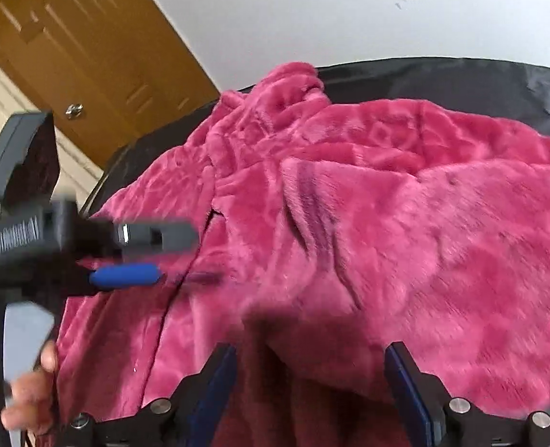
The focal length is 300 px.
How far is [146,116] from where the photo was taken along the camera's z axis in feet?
4.463

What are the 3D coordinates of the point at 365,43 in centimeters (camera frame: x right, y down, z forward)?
(40.0, -89.2, 120.5)

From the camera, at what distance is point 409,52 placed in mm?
1146

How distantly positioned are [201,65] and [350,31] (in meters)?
0.918

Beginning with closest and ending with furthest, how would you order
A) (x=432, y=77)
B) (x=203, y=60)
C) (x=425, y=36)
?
(x=432, y=77), (x=425, y=36), (x=203, y=60)

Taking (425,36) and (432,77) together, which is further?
(425,36)

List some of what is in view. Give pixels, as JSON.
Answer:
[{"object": "wooden door", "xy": [80, 37]}, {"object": "pink fleece garment", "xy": [402, 239]}]

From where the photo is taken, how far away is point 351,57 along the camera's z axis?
4.248 ft

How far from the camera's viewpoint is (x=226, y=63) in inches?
61.76

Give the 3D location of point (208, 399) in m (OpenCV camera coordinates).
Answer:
(-0.022, 0.054, 0.080)

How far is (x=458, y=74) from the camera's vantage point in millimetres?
279

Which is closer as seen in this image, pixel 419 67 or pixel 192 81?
pixel 419 67

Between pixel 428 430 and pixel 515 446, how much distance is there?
1.09 inches

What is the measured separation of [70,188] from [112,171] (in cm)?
50.7

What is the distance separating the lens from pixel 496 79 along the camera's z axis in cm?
25.1

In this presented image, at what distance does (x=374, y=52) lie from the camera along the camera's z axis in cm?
122.2

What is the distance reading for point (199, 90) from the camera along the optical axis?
1654mm

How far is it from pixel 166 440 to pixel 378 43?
1.541 metres
